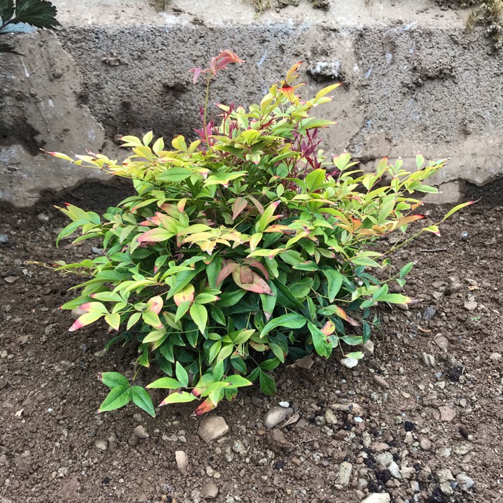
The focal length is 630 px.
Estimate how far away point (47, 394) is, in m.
0.86
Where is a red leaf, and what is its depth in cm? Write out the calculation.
Pixel: (253, 286)
Opposite edges: (232, 276), (271, 290)
Size in the image = sqrt((271 - 232)^2 + (290 - 276)^2) = 41 px
Physical size: about 5.0 cm
Distance = focal length * physical size / size in the image = 630 * 5.0 / 41 = 76.8 cm
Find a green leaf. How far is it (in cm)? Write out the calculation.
Pixel: (285, 322)
Opposite edges: (262, 328), (305, 318)
Size in the image = sqrt((305 - 262)^2 + (328 - 318)^2) = 44 px
Physical size: about 5.5 cm
Distance = focal length * physical size / size in the image = 630 * 5.5 / 44 = 78.8 cm
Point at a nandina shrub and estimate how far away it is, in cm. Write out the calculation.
Pixel: (240, 249)
Opposite edges: (72, 329), (418, 155)
Size in the image = sqrt((418 - 72)^2 + (329 - 155)^2) = 387 px
Physical size: about 50.3 cm
Distance = focal length * physical size / size in the image = 630 * 50.3 / 387 = 81.9 cm
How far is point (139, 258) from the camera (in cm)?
83.3
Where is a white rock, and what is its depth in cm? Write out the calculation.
Pixel: (212, 428)
Opposite edges: (198, 434), (226, 422)
Size in the image = sqrt((226 - 198)^2 + (434 - 422)^2) = 30 px
Physical size: about 3.9 cm
Distance = focal length * physical size / size in the image = 630 * 3.9 / 30 = 81.9 cm
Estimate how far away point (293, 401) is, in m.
0.85
